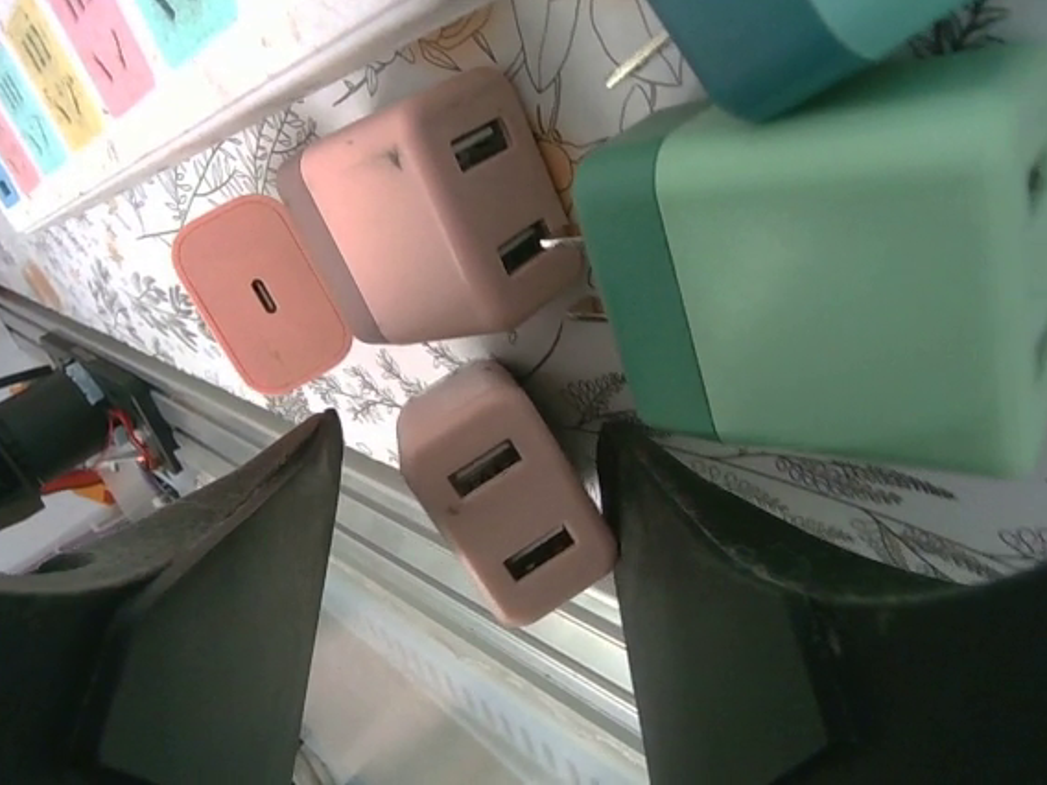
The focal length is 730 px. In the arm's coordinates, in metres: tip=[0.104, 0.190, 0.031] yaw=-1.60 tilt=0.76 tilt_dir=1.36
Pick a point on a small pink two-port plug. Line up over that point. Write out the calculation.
Small pink two-port plug: pixel (507, 494)
Where the gripper would land: (531, 382)
Error right in the image ≈ 0.020 m (measured in the arm's xy plane; from this camera angle, the point appears left of the landing spot)
Error up in the image ≈ 0.008 m (measured in the arm's xy plane; from this camera angle, the point appears below the landing spot)
Image right, in the arm's axes = (cos(yaw), sin(yaw)) = (cos(-1.60), sin(-1.60)) = (-0.029, -1.000)
Image up, in the arm's axes = (-sin(yaw), cos(yaw)) = (1.000, -0.029)
Move = error right × image right + error up × image up = 0.020 × (-0.029, -1.000) + 0.008 × (1.000, -0.029) = (0.007, -0.020) m
New position = tip + move = (0.104, 0.190) + (0.007, -0.020) = (0.111, 0.170) m
Distance to move = √(0.007² + (-0.020)²) = 0.021 m
Lined up before moving (within 0.02 m)? 0.021 ≥ 0.02, so no
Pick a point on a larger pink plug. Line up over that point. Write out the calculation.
Larger pink plug: pixel (430, 207)
Where the gripper would land: (531, 382)
Error right in the image ≈ -0.002 m
Error up in the image ≈ 0.056 m
Image right, in the arm's axes = (cos(yaw), sin(yaw)) = (cos(-1.60), sin(-1.60)) = (-0.029, -1.000)
Image up, in the arm's axes = (-sin(yaw), cos(yaw)) = (1.000, -0.029)
Move = error right × image right + error up × image up = -0.002 × (-0.029, -1.000) + 0.056 × (1.000, -0.029) = (0.056, 0.000) m
New position = tip + move = (0.104, 0.190) + (0.056, 0.000) = (0.160, 0.190) m
Distance to move = √(0.056² + 0.000²) = 0.056 m
Lined up before moving (within 0.02 m)? 0.056 ≥ 0.02, so no
